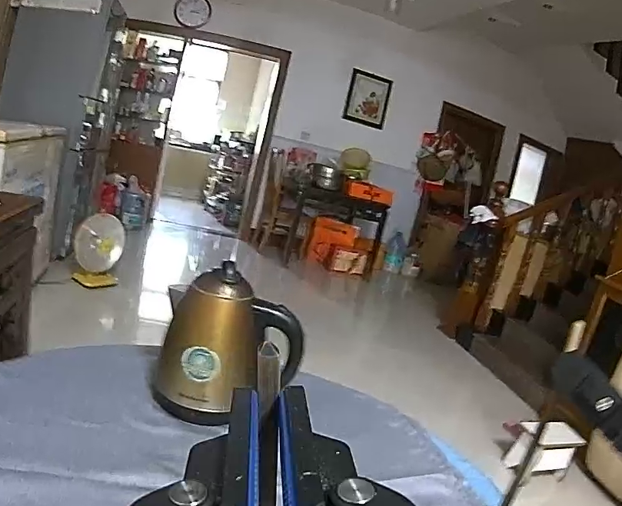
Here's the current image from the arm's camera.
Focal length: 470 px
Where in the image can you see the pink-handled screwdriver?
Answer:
Not in frame.
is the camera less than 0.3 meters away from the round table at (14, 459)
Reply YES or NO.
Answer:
NO.
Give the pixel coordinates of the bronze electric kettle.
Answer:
(210, 347)
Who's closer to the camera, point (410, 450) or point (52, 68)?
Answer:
point (410, 450)
